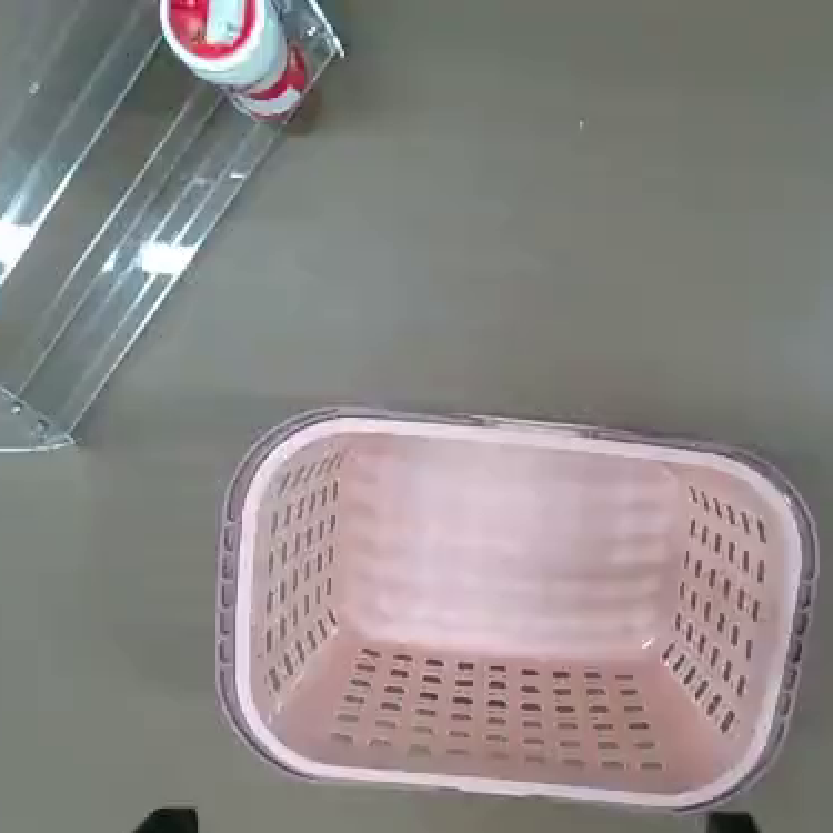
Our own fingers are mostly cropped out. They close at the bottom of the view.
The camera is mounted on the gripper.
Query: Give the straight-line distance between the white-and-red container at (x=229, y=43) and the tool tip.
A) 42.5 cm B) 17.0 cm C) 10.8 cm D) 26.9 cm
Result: A) 42.5 cm
